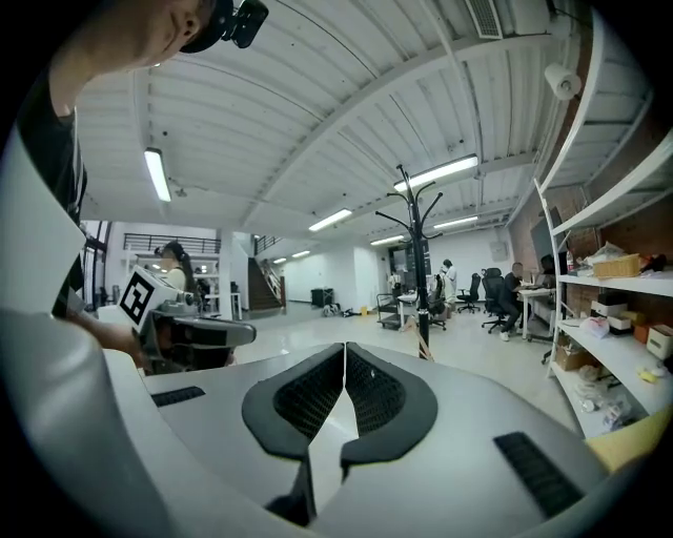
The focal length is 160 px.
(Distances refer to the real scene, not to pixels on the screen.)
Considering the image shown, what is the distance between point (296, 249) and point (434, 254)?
5.079 meters

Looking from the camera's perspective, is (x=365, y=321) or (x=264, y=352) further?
(x=365, y=321)

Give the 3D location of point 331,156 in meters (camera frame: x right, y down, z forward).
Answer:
(-0.172, -1.579, 1.966)

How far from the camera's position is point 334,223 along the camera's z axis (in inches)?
156.34

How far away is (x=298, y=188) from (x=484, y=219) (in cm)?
507.7

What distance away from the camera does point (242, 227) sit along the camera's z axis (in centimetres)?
367.7

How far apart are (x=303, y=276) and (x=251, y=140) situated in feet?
17.682

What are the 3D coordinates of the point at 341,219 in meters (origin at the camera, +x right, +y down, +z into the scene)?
(-0.068, -1.234, 3.922)

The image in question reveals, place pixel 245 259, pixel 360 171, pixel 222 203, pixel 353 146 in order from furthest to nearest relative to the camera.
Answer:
pixel 245 259, pixel 222 203, pixel 360 171, pixel 353 146

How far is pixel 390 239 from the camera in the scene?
16.186 ft

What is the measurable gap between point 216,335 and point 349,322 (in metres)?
4.566

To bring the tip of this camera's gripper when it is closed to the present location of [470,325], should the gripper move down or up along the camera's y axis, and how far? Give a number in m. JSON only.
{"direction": "down", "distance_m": 1.203}

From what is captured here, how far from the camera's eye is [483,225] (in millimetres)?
4033

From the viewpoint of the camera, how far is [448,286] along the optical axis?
113.78 inches

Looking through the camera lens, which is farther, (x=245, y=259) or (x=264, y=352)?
(x=245, y=259)

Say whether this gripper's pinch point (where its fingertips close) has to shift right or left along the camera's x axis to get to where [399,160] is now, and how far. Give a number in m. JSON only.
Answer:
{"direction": "right", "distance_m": 0.842}

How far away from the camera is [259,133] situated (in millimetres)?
1398

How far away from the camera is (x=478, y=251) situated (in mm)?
4309

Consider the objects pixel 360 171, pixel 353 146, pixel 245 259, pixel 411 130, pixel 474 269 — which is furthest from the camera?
pixel 245 259

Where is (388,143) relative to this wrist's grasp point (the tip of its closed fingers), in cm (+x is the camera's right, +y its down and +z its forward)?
(59.6, -169.9, 163.4)

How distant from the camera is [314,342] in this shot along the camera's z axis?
2.996 m

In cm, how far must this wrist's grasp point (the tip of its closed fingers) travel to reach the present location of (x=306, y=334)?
380.8

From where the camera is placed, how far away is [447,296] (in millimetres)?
2857

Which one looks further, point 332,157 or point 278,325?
point 278,325

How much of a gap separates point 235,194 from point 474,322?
5.694 meters

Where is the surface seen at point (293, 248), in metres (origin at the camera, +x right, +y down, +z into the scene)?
(-1.818, -0.694, 5.586)

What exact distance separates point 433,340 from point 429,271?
11.667 feet
